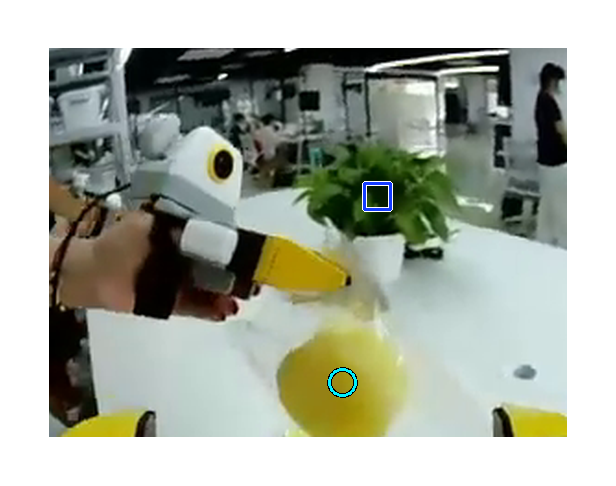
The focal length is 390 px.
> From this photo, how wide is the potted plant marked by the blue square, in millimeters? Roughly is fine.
~287 mm
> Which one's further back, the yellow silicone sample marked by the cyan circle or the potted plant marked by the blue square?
the potted plant
